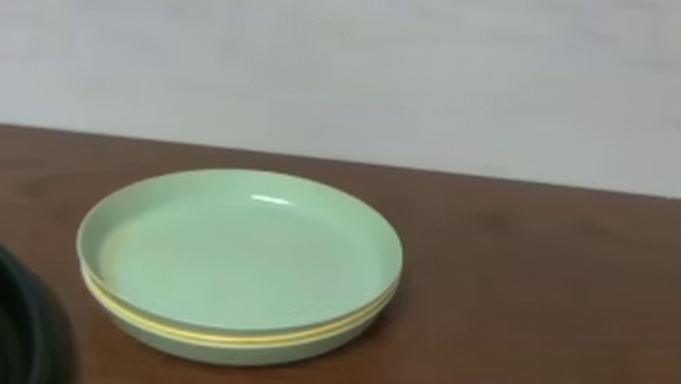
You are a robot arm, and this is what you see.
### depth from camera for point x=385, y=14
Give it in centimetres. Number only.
57.2

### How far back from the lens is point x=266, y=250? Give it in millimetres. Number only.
460

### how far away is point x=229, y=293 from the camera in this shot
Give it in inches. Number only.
16.4

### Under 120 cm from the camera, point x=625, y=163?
Yes.

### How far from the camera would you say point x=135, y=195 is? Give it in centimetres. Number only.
46.7

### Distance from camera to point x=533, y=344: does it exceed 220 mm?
Yes.

